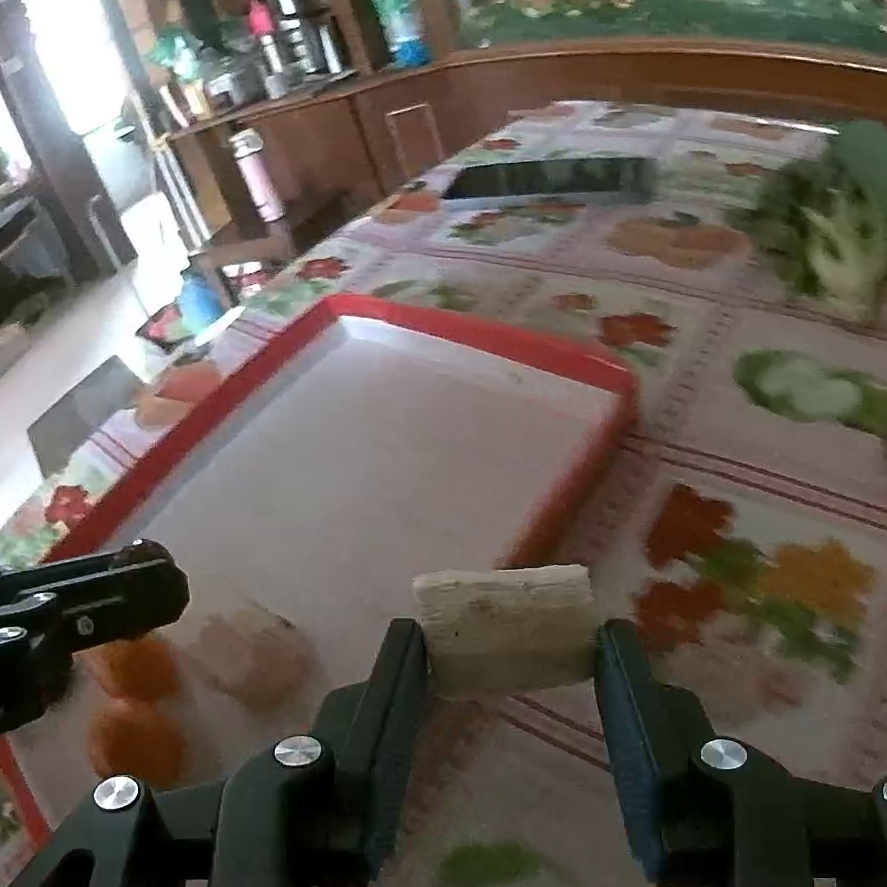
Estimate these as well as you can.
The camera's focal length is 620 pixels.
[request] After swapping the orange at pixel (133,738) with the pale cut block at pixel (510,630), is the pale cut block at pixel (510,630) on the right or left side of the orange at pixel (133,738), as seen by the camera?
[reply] left
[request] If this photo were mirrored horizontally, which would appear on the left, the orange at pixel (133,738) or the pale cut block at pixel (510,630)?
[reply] the pale cut block
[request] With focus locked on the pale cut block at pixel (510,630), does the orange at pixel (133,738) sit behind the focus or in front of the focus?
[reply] behind the focus
